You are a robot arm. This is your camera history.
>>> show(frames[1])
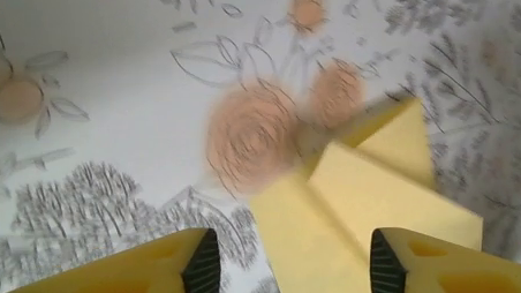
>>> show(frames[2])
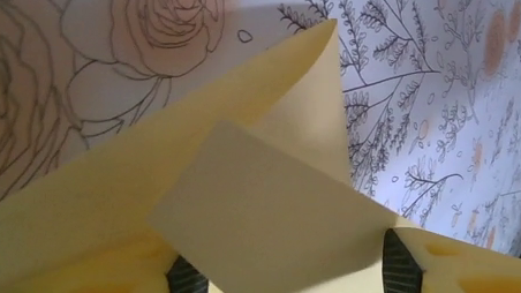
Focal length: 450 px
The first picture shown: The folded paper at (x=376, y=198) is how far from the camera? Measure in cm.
18.9 cm

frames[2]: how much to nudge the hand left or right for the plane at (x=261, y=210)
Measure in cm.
0.6 cm left

